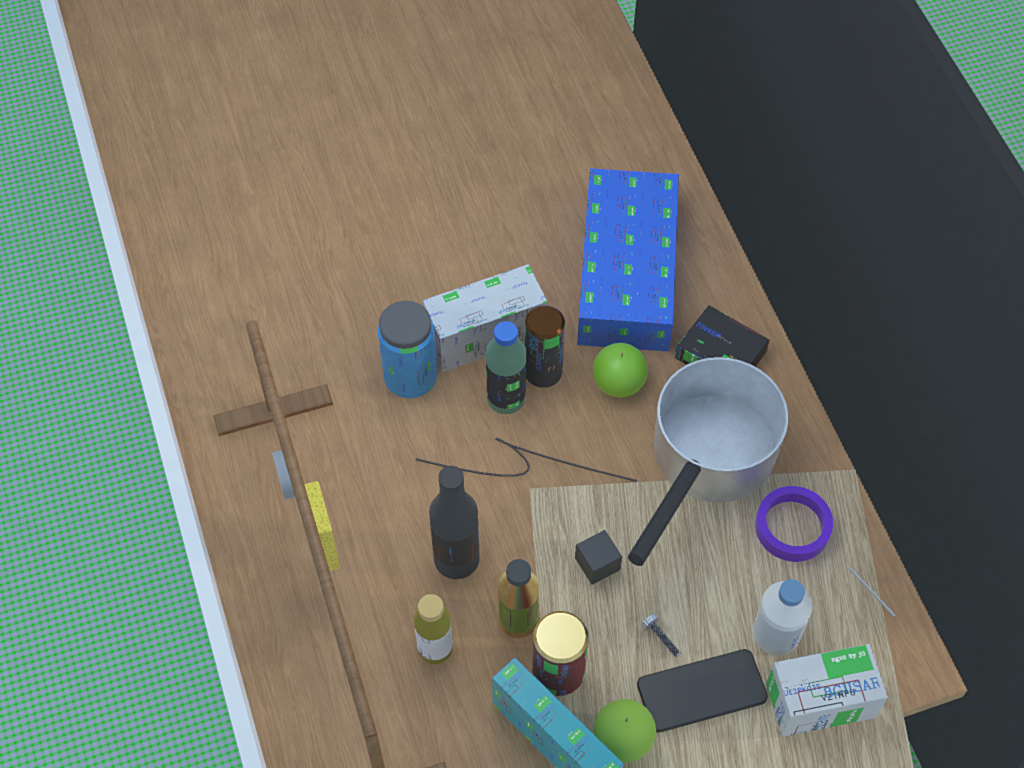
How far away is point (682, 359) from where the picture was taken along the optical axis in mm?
2256

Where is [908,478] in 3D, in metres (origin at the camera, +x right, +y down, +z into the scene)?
(0.634, 0.151, 2.593)

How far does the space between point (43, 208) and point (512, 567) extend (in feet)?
6.573

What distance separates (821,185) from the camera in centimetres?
259.4

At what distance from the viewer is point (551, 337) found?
213.0cm

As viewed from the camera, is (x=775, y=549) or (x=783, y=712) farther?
(x=775, y=549)

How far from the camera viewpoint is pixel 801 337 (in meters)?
2.882

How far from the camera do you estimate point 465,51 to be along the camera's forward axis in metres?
2.555

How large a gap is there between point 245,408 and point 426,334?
0.285 m

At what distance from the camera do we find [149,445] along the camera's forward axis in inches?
127.98

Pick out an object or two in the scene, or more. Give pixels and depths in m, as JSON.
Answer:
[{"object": "box", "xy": [629, 260], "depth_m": 2.264}, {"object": "bottle", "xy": [506, 370], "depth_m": 2.122}]

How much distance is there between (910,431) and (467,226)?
0.767 meters

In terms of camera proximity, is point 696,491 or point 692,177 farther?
point 692,177

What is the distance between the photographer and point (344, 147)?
245.8 centimetres

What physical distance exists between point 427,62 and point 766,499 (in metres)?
0.906

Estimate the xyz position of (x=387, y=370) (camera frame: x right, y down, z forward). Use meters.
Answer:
(-0.168, -0.018, 2.187)

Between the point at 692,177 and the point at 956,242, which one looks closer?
the point at 956,242

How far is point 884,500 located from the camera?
8.926ft
